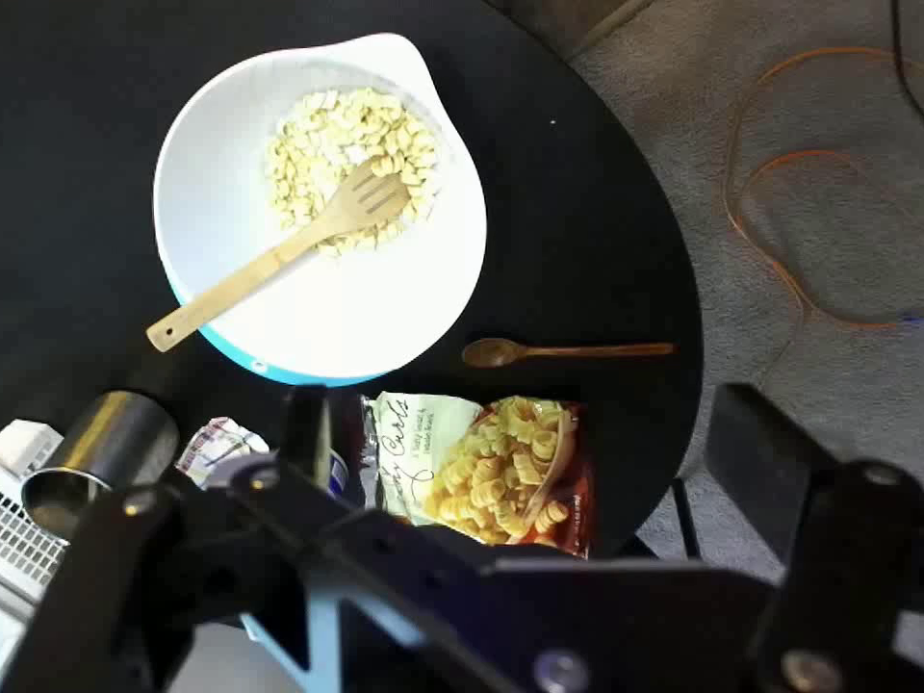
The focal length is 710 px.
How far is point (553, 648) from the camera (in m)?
0.072
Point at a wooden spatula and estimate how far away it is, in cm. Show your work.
Location: (253, 275)
Edge pixels: (153, 345), (401, 175)
Size in the image = sqrt((401 - 153)**2 + (345 - 175)**2) = 301 px
True size ~ 28.4 cm
Distance = focal length * true size / size in the image = 710 * 28.4 / 301 = 67.0 cm
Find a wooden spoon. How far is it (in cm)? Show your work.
Location: (571, 353)
Edge pixels: (462, 353), (675, 353)
Size in the image = 675 - 462 = 213 px
True size ~ 23.6 cm
Distance = focal length * true size / size in the image = 710 * 23.6 / 213 = 78.7 cm
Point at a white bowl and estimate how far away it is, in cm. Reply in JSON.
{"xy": [204, 173], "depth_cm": 63.1}
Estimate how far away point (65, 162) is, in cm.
76.6
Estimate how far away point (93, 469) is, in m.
0.831
